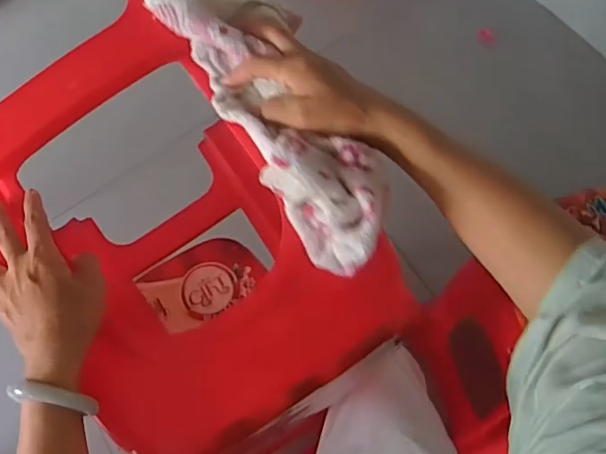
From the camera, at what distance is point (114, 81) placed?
452 millimetres

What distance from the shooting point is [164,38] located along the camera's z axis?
45.9cm

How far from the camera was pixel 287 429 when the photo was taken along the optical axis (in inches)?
21.67

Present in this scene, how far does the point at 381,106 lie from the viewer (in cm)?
40.1

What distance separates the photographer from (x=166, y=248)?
2.501ft

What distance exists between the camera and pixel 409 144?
0.40 meters

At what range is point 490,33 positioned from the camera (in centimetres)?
164.1

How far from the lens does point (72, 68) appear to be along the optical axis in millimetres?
448

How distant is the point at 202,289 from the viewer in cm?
72.5
